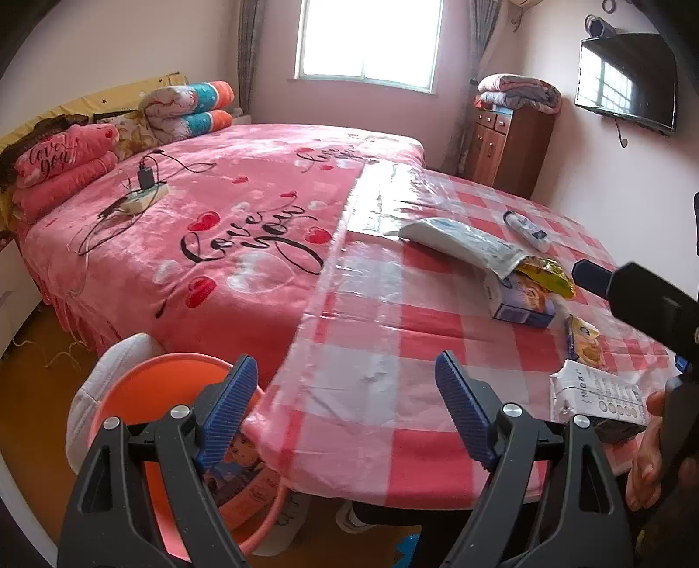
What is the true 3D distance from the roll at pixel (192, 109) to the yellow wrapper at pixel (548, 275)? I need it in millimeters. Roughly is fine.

~2016mm

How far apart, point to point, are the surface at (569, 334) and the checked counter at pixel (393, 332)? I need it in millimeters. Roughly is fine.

~202mm

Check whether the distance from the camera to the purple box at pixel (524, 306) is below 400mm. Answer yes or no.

Yes

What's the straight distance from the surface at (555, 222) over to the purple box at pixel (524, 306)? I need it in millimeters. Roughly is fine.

~432mm

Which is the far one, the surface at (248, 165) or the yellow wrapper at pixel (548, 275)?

The surface at (248, 165)

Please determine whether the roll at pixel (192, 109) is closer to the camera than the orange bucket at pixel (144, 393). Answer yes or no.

No

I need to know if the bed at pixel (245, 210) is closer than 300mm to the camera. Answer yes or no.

No

